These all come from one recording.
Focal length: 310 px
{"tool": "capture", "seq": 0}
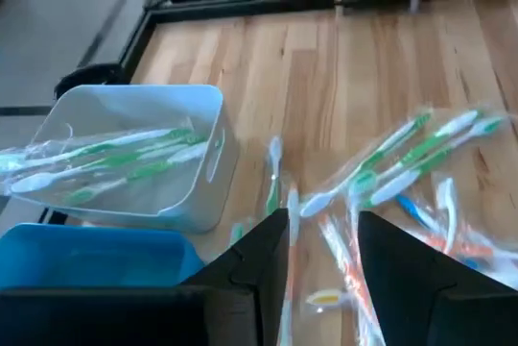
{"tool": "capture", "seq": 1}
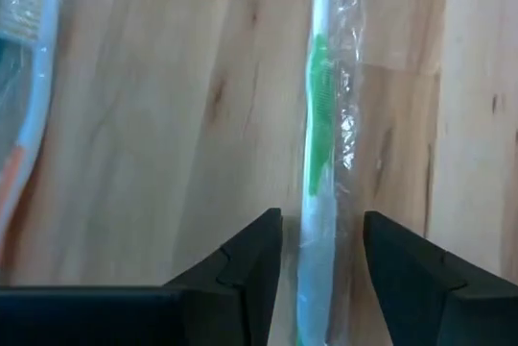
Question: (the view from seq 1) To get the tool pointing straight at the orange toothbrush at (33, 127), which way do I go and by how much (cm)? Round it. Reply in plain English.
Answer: Jog 10 cm to the left and 3 cm up.

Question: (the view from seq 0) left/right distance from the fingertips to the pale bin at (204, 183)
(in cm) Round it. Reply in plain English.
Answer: 9 cm to the left or so.

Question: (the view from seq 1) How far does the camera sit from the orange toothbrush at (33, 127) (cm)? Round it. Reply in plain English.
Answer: Roughly 11 cm from the viewpoint.

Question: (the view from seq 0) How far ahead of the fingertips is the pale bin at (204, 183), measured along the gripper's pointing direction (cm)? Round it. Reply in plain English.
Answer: The pale bin at (204, 183): 17 cm.

